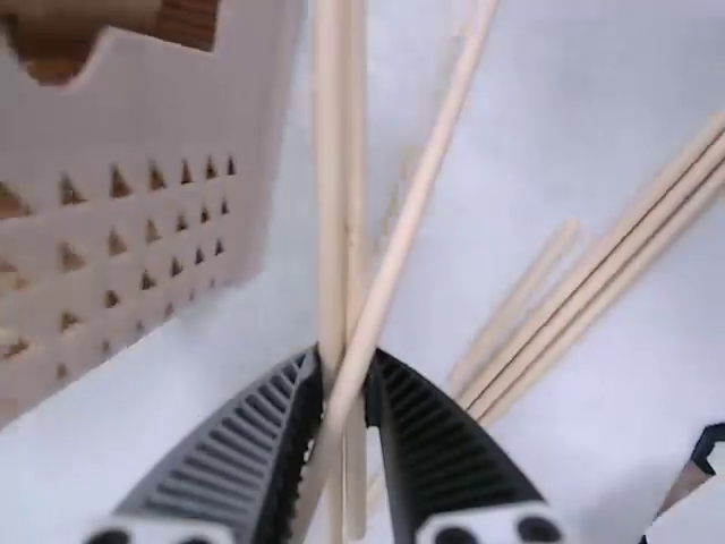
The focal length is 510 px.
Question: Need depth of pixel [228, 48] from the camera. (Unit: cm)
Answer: 15.3 cm

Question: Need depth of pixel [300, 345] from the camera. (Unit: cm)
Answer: 23.5 cm

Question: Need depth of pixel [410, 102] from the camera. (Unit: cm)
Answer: 19.5 cm

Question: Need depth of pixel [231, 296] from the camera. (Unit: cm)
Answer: 23.4 cm

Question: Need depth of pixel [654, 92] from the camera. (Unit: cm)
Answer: 18.0 cm

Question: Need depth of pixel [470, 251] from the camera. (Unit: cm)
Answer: 20.8 cm

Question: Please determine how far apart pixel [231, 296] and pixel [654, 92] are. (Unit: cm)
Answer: 18.6 cm

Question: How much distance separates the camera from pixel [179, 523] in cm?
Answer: 7.4 cm

